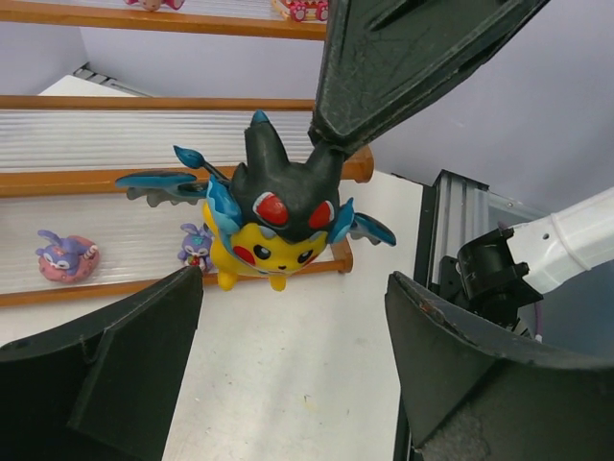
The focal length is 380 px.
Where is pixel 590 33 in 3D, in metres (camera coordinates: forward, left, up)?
(0.490, -0.374, 0.264)

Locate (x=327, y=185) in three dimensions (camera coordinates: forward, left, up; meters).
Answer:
(0.110, -0.007, 0.014)

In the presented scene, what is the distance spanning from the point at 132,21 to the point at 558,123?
0.61 m

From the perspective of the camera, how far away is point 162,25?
29.4 centimetres

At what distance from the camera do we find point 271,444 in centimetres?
38.7

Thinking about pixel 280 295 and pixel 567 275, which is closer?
pixel 567 275

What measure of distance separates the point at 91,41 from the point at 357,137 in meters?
0.85

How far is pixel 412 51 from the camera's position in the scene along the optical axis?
11.3cm

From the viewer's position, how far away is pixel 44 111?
1.350ft

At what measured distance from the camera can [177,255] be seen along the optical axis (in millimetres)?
476

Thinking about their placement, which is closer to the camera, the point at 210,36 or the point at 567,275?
the point at 567,275

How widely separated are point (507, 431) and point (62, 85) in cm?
85.5

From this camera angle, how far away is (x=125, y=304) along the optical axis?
0.10 m

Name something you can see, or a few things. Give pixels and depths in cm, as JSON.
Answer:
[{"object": "black winged toy", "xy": [278, 207], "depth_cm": 10.4}]

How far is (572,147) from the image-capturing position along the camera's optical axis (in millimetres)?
602

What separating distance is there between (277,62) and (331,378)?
0.53 m

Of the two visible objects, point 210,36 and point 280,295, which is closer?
point 280,295

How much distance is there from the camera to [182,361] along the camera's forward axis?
12.8 cm
